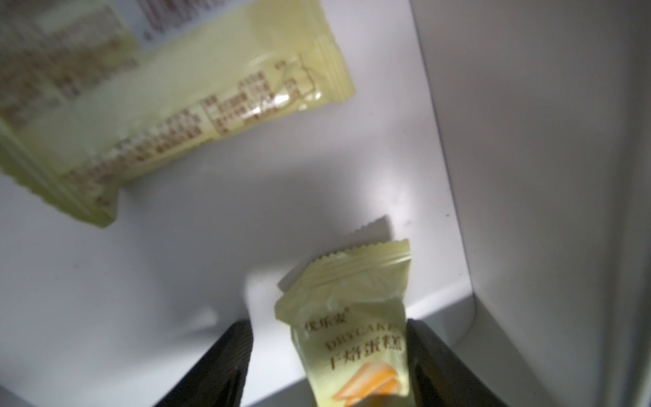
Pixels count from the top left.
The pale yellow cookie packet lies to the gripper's right.
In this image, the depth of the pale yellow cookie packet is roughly 7.6 cm.
